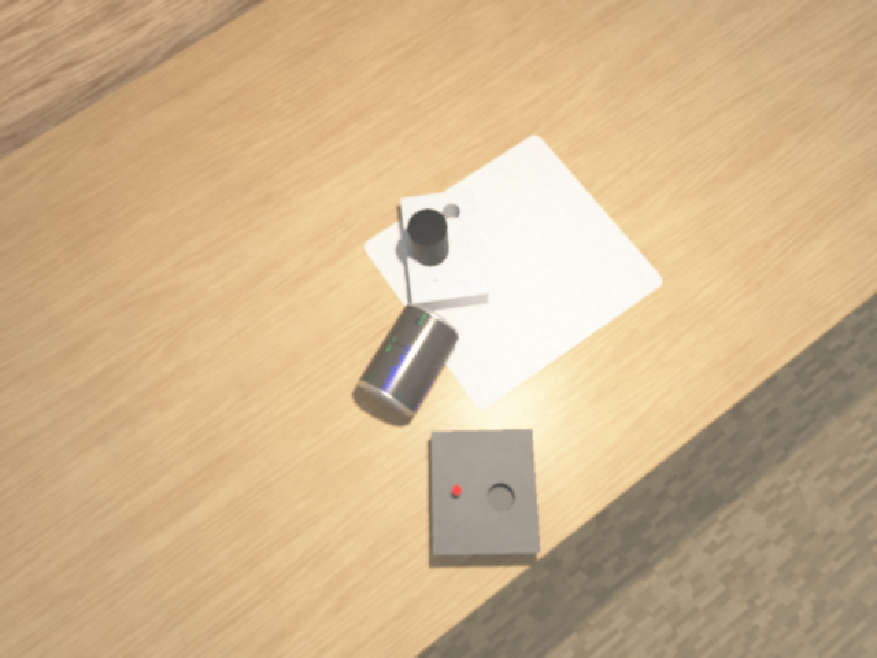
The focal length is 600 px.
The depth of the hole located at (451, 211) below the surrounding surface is 3.7 centimeters.
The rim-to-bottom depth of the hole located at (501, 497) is 1.4 centimeters.
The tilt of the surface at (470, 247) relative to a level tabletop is 0°.
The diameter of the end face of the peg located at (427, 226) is 4.5 centimeters.
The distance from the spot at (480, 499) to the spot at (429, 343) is 17.6 centimeters.
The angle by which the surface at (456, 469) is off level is 0°.
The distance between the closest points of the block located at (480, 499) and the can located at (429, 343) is 2.7 centimeters.
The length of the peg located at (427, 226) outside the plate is 6.1 centimeters.
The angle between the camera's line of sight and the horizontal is 73°.
